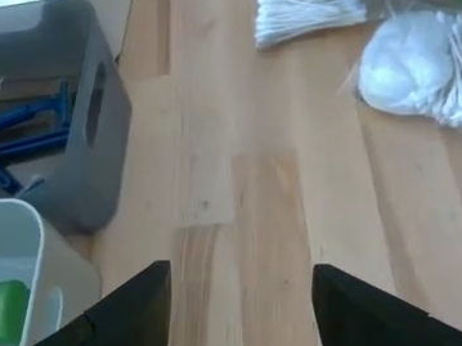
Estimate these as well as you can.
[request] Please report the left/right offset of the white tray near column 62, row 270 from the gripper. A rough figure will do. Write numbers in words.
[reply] left: three inches
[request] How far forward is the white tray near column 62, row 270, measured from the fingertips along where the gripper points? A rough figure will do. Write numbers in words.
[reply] four inches
